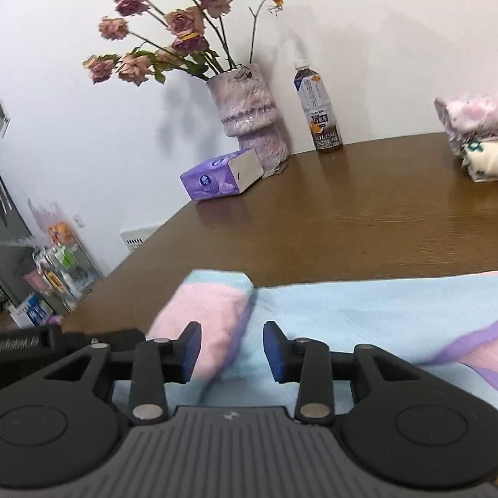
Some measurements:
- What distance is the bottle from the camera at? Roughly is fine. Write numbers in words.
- Forty-nine centimetres.
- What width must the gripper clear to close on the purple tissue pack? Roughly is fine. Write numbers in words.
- Eight centimetres.
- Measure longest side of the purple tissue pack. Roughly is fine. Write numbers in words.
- Sixteen centimetres.
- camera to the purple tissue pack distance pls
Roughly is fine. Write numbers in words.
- Fifty-one centimetres.
